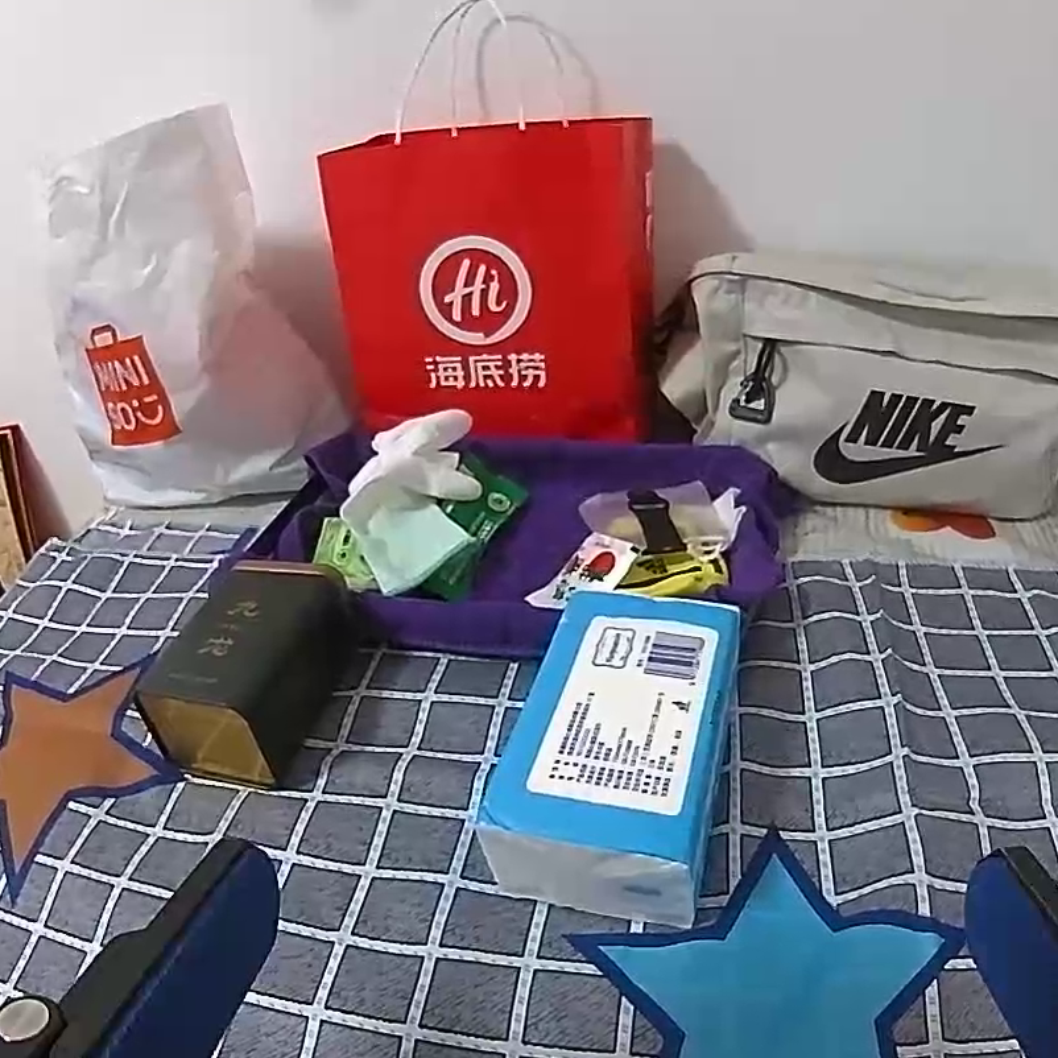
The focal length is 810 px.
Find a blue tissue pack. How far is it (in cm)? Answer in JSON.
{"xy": [603, 780], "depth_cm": 32.7}
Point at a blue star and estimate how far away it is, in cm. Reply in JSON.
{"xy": [772, 1007], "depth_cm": 29.6}
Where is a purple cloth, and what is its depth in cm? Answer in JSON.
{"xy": [492, 625], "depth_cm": 45.4}
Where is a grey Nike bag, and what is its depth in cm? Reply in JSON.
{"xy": [904, 387], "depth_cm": 53.7}
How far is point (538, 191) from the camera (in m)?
0.50
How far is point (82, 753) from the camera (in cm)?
40.6
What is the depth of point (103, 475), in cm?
62.0
